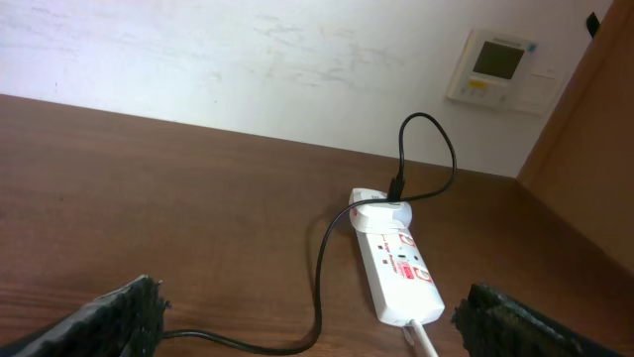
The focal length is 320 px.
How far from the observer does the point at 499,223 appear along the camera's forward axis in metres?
0.523

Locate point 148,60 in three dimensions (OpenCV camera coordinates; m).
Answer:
(-0.281, -0.197, 0.540)

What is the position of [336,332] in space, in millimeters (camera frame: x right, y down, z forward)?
(20, 137, 283)

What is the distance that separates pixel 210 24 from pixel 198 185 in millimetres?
276

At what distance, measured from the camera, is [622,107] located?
53.2 centimetres

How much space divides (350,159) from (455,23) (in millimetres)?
299

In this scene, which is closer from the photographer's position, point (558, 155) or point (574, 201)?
point (574, 201)

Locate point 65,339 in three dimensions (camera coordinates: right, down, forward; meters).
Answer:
(-0.048, 0.031, 0.061)

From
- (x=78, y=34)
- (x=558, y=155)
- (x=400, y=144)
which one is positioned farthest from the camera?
(x=558, y=155)

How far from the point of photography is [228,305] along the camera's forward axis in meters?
0.283

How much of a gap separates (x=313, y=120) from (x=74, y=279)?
446mm

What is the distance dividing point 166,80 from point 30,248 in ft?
1.165

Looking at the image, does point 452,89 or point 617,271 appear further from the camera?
point 452,89

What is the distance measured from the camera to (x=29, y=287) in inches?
10.17

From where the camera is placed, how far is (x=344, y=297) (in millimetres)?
320

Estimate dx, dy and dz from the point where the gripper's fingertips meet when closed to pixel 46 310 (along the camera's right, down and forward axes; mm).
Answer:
(-206, 68, 150)

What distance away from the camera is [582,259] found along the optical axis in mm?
483

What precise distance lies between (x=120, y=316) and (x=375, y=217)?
315mm

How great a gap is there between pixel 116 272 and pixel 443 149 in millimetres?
610

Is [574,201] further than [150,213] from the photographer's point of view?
Yes

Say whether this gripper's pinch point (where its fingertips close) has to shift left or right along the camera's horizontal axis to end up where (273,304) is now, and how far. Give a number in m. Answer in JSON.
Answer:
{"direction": "left", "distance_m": 0.037}

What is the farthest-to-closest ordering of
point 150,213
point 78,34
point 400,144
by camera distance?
point 78,34 → point 400,144 → point 150,213

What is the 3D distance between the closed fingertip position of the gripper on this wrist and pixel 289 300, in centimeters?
22.4

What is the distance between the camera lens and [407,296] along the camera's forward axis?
0.304 m

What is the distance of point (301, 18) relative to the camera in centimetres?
53.0

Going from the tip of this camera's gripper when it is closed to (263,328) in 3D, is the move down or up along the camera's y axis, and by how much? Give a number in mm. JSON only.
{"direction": "down", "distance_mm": 94}

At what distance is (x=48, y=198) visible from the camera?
35.1cm
